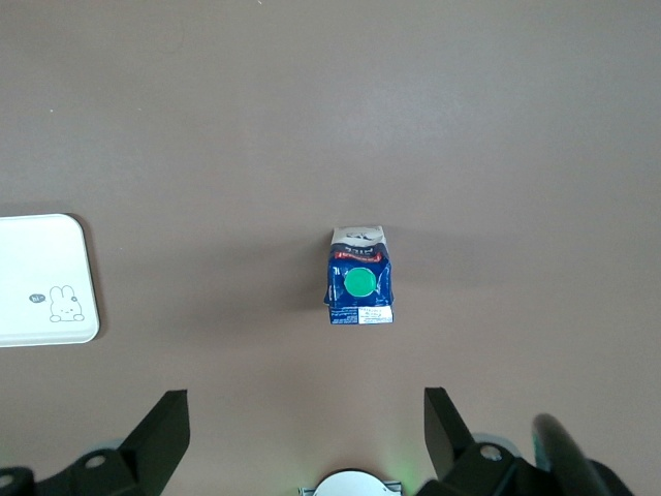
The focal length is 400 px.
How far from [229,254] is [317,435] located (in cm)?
35.7

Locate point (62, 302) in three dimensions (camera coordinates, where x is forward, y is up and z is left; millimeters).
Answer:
(668, -89, 456)

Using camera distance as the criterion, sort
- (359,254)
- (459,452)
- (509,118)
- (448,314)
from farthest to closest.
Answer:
(448,314)
(509,118)
(359,254)
(459,452)

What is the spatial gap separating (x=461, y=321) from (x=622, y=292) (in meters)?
0.261

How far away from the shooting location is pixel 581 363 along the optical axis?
0.666 meters

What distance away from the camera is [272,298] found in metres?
0.660

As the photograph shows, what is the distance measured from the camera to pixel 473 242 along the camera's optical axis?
63.0 cm

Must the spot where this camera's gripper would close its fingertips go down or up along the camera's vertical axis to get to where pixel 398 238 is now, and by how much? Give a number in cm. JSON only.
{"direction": "up", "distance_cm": 7.8}

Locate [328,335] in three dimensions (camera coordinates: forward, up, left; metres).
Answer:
(0.670, -0.143, 0.006)

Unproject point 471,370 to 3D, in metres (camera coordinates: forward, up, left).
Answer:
(0.675, -0.205, -0.235)

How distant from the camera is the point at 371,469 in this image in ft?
2.363

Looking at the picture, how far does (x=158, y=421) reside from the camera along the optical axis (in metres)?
0.125

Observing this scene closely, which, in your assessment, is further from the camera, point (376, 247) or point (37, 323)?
point (37, 323)

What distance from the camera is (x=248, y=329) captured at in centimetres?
67.2

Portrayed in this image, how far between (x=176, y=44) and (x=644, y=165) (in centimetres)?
72.5

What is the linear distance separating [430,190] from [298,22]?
313 mm

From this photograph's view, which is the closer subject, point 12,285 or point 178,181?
point 178,181

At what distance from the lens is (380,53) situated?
578 mm

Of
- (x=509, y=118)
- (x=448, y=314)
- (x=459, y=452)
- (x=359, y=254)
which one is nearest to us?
(x=459, y=452)

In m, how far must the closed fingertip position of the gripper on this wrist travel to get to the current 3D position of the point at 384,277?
0.290

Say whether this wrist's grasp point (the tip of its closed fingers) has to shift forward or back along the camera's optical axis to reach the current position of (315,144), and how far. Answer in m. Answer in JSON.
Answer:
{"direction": "forward", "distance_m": 0.444}

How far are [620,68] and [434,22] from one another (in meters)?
0.277

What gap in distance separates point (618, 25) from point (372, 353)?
23.91 inches

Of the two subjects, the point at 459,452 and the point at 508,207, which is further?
the point at 508,207

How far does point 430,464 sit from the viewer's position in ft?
2.345

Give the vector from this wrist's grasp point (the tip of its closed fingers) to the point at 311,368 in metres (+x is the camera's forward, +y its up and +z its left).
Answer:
(0.520, -0.143, 0.026)

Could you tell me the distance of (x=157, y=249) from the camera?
2.130 feet
